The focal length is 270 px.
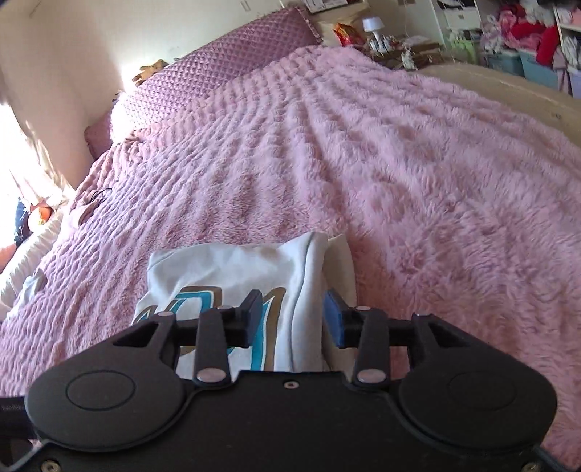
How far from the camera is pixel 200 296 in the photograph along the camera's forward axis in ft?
0.78

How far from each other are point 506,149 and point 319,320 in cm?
26.9

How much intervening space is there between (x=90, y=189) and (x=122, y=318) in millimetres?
1457

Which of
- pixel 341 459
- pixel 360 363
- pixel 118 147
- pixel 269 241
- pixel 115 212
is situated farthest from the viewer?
pixel 118 147

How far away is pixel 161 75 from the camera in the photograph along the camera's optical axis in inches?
60.37

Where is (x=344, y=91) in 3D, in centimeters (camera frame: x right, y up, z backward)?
(14.9, 40.6, -68.2)

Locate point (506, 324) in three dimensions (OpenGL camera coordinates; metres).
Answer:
(0.130, -0.055, -0.118)

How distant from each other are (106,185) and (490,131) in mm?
1743

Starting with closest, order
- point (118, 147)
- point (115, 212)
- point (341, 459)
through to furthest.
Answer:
point (341, 459), point (115, 212), point (118, 147)

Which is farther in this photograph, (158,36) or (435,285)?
(158,36)

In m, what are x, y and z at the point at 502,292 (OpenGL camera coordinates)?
(0.136, -0.038, -0.132)

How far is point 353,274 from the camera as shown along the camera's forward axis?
8.31 inches

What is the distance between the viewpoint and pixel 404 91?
49.6 centimetres

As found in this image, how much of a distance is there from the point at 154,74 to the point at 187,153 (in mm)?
1229

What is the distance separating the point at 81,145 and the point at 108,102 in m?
0.45

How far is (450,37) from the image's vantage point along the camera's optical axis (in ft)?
4.88

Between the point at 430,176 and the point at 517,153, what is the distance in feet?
0.37

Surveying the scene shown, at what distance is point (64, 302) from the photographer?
1.412 ft

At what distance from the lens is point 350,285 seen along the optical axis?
202mm

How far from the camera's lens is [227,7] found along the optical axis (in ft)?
4.74

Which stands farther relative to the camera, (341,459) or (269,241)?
(269,241)

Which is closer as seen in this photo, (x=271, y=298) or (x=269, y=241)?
(x=271, y=298)

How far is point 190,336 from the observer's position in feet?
0.28
